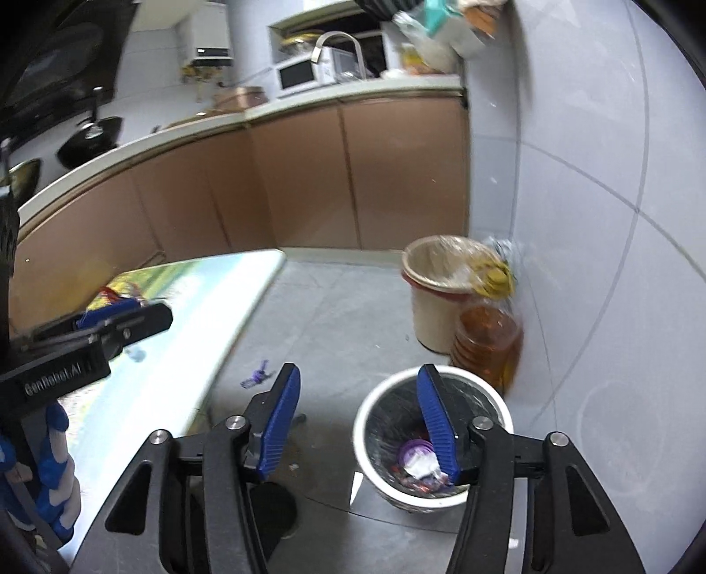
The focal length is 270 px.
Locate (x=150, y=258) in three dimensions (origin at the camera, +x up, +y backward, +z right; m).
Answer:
(0.137, -0.679, -0.666)

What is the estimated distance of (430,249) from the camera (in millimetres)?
797

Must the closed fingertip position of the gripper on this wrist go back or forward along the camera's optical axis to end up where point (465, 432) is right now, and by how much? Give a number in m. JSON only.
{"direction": "back", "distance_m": 0.058}

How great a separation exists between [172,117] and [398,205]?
4.519 ft

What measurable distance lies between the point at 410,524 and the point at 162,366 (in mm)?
556

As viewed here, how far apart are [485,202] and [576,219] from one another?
479 millimetres

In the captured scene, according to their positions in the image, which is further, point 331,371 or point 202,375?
point 331,371

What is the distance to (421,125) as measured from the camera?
0.784m

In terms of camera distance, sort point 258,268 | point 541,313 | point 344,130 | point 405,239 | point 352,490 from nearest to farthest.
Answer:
point 258,268, point 541,313, point 352,490, point 344,130, point 405,239

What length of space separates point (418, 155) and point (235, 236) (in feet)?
2.611

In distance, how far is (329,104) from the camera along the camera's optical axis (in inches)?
32.39

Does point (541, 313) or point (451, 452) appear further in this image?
point (541, 313)

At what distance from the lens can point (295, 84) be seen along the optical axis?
1.205 meters

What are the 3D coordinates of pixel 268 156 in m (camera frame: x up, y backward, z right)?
(0.637, -1.031, -0.394)

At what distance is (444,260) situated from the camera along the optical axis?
0.800 metres

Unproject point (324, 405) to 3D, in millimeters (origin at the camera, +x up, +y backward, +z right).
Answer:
(-289, -711, -92)

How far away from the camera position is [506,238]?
2.521 feet

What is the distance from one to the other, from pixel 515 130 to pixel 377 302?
0.771 m

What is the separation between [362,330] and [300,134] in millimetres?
808

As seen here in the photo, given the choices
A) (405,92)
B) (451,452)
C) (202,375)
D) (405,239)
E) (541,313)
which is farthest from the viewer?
(405,239)

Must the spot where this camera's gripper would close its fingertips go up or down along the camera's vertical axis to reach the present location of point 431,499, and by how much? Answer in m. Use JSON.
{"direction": "down", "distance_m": 0.222}

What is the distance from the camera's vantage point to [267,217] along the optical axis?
1.223 m

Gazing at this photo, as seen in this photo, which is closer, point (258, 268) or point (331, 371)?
point (258, 268)

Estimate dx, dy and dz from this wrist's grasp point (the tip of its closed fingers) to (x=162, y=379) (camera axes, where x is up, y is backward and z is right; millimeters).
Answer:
(-55, -119, -229)

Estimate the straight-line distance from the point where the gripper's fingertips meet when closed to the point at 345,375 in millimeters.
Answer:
685

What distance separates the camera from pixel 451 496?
28.3 centimetres

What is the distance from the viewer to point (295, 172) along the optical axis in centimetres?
105.0
